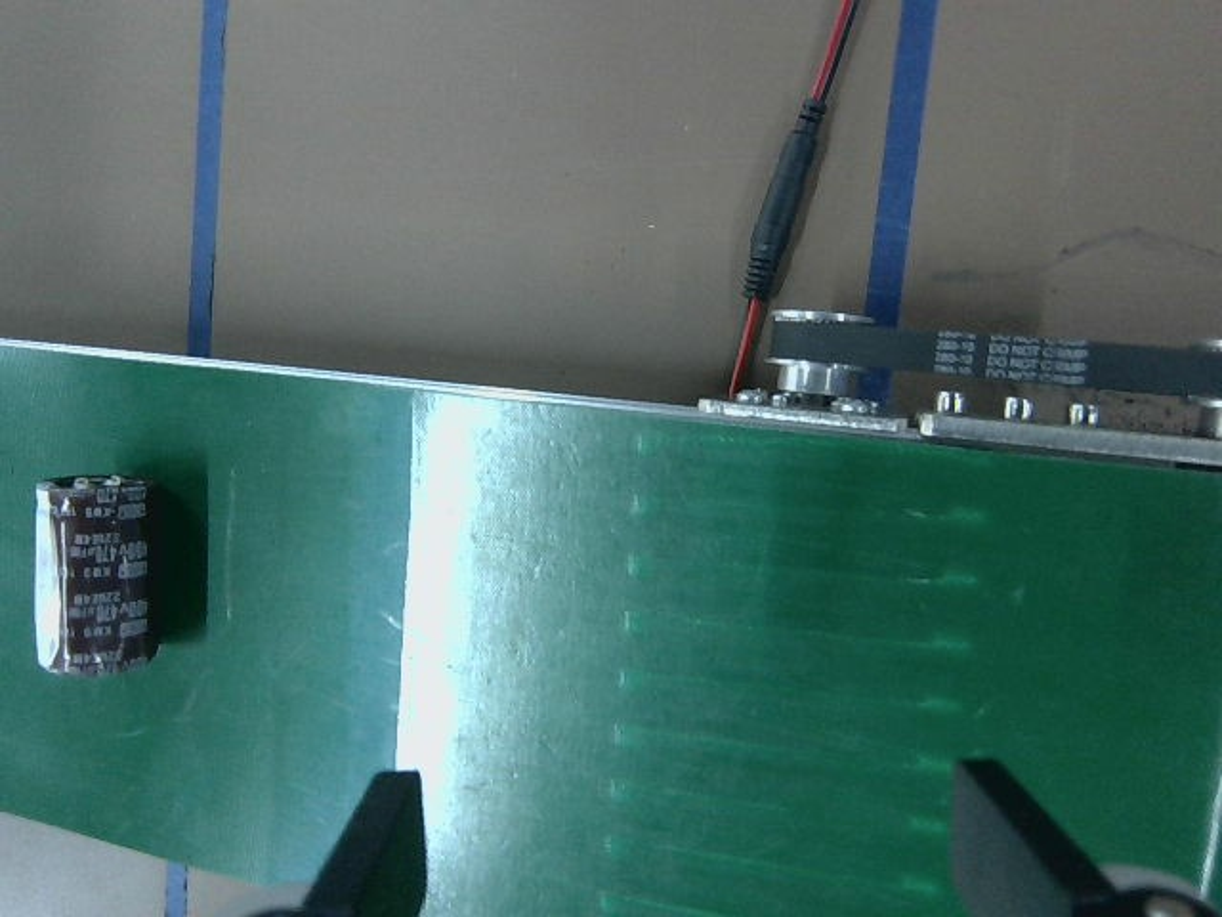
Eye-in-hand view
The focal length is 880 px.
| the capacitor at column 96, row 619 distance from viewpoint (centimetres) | 24.5 |
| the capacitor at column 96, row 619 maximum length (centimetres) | 5.5 |
